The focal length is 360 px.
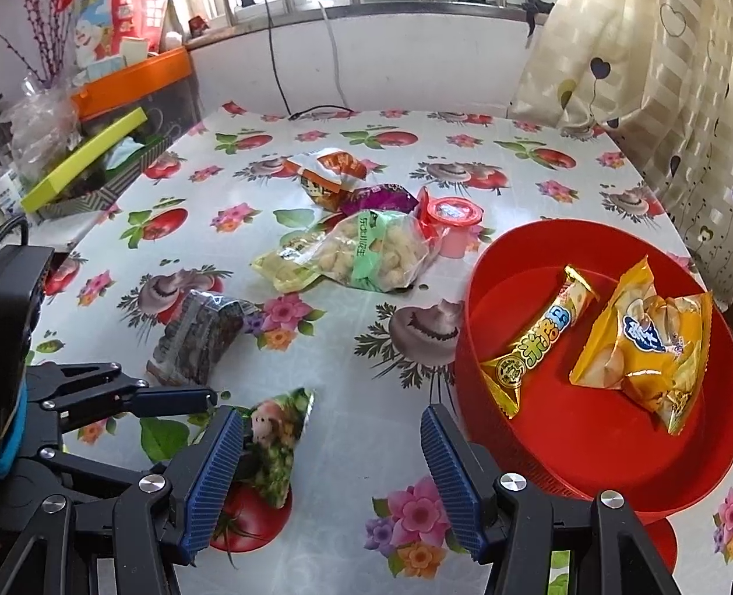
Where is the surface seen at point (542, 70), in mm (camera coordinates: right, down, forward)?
(295, -370, 449)

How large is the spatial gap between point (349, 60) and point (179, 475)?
68.3 cm

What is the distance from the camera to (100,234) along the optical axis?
357 millimetres

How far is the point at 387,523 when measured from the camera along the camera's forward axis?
0.146 meters

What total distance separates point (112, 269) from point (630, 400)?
1.501ft

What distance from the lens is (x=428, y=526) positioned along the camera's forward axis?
144mm

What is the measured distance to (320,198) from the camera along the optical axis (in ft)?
1.022

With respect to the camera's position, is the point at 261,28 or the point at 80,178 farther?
the point at 261,28

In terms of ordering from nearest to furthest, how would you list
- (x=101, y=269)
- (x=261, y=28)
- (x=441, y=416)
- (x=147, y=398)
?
(x=441, y=416) → (x=147, y=398) → (x=101, y=269) → (x=261, y=28)

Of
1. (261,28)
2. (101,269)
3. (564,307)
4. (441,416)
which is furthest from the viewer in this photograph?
(261,28)

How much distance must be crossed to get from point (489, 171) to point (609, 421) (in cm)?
30.5

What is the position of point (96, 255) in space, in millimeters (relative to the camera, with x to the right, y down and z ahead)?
(-313, -54, 332)

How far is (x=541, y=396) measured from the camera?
0.582 feet

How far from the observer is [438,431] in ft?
0.327

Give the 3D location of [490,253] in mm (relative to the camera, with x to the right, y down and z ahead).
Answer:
(75, -27, 205)

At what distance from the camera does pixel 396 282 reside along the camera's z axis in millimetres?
224

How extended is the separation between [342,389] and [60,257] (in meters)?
0.512

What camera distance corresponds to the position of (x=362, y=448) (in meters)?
0.175

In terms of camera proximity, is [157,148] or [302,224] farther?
[157,148]

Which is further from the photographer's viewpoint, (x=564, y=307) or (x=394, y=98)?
(x=394, y=98)

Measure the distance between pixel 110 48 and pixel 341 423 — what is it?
751 millimetres

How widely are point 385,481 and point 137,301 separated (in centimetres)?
25.3

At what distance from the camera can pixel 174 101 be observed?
23.17 inches
